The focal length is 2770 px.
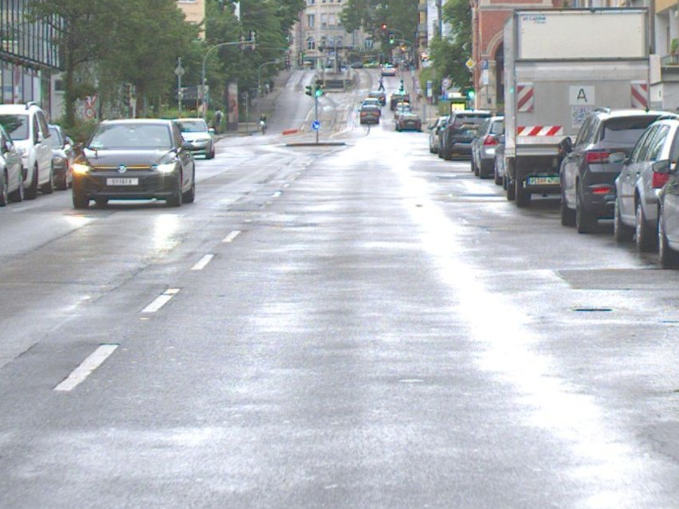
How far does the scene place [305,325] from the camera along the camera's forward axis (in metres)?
19.2

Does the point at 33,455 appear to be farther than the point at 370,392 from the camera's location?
No

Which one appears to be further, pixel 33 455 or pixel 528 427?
pixel 528 427

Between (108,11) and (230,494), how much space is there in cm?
6668

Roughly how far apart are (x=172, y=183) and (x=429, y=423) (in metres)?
32.9

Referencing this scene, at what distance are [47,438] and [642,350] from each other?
5599 millimetres

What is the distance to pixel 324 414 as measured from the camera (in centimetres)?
1361

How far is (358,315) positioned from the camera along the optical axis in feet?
64.8

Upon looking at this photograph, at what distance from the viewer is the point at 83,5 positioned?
74.6 metres

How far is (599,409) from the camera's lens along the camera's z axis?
44.6 ft

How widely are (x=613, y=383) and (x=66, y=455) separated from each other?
160 inches

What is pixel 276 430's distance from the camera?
12792 millimetres

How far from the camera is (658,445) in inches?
474

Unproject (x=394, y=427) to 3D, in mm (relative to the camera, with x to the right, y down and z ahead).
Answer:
(253, 783, 12671)

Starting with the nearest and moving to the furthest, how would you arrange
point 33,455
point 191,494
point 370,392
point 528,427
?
point 191,494
point 33,455
point 528,427
point 370,392

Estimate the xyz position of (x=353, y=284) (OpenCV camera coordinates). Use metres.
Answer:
(0.12, 0.25, 23.68)

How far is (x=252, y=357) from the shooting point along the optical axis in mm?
16593

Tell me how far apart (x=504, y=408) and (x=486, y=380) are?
1556 millimetres

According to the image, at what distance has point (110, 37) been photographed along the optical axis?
3039 inches

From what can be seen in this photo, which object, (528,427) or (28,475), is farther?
(528,427)

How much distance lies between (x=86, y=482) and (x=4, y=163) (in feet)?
119

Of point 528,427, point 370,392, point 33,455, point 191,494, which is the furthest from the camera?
point 370,392

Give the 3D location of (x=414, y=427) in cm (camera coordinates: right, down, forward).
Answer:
(34, 78, 1258)
